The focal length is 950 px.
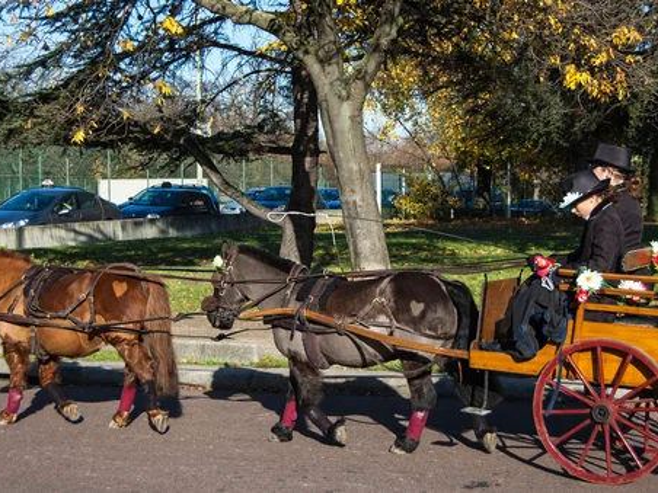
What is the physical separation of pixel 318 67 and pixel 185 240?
45.3ft

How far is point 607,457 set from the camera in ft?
20.8

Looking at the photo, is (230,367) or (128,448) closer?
(128,448)

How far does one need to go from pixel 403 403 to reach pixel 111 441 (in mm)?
2895

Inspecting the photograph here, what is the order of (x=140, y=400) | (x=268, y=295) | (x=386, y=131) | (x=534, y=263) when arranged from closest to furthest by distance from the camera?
(x=534, y=263) < (x=268, y=295) < (x=140, y=400) < (x=386, y=131)

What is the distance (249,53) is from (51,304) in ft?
28.0

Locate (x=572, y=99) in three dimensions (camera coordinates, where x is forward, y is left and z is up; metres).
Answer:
(20.74, -5.36, 3.23)

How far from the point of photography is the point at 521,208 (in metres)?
41.8

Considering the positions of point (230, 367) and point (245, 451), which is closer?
point (245, 451)

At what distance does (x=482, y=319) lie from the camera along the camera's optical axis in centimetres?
729

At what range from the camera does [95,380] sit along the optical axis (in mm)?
10672

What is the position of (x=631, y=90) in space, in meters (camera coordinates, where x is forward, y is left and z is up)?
(16.31, -5.23, 2.70)

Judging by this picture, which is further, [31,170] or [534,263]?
[31,170]

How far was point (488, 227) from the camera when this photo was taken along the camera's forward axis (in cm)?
3126

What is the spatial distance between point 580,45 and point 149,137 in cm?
692

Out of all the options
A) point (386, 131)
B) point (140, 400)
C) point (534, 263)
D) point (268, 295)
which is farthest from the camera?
point (386, 131)

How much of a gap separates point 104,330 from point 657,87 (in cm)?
1049

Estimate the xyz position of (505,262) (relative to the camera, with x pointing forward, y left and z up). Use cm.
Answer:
(826, -155, -14)

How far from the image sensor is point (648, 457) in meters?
7.01

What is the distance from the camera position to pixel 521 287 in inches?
267

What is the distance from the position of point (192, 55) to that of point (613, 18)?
6.70 metres

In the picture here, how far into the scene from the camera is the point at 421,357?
24.3 ft

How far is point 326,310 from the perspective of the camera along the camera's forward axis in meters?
7.60
